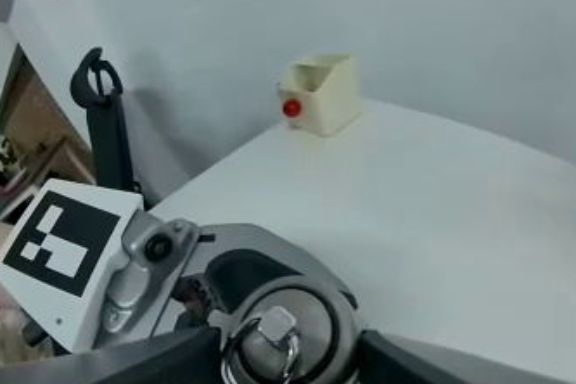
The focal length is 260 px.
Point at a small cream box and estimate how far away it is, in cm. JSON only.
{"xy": [322, 90], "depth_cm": 37.6}
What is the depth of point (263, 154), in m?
0.456
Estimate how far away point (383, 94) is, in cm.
61.2
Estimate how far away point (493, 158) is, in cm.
28.6
